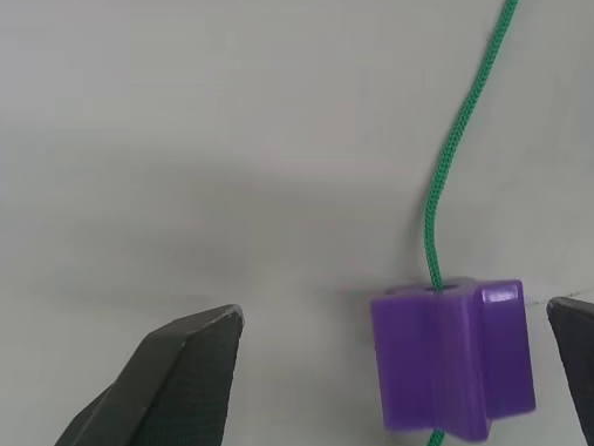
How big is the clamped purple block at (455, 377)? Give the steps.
True size ≈ 3.2 cm
Edges: (445, 286), (462, 438)
Size in the image = sqrt((462 - 445)^2 + (438 - 286)^2) = 153 px
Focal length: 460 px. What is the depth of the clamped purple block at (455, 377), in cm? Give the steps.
Distance from the camera = focal length * true size / size in the image = 460 * 3.2 / 153 = 9.6 cm
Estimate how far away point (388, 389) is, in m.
0.100
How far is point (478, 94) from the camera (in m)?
0.113
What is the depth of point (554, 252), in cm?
12.2
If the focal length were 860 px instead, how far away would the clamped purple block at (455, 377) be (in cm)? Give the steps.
Distance from the camera = focal length * true size / size in the image = 860 * 3.2 / 153 = 18.0 cm
